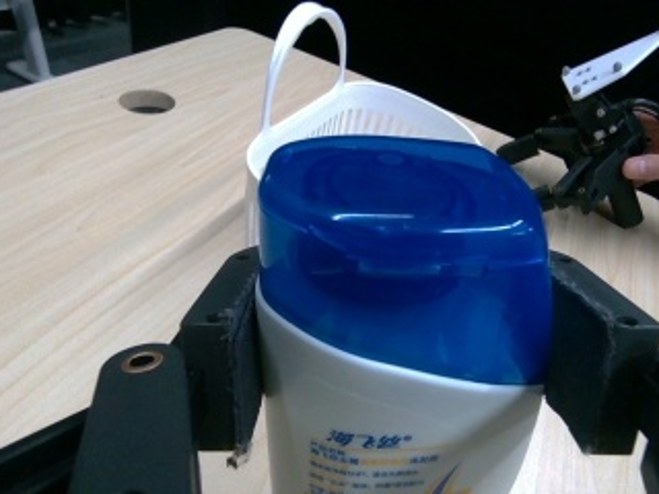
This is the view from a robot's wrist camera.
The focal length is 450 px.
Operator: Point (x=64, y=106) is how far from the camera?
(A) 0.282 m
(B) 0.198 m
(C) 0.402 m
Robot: C
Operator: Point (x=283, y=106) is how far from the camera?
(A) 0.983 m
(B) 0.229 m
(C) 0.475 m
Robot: C
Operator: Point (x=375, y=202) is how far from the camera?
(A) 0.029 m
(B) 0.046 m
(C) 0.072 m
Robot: C
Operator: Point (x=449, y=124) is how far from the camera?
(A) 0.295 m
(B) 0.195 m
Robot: A
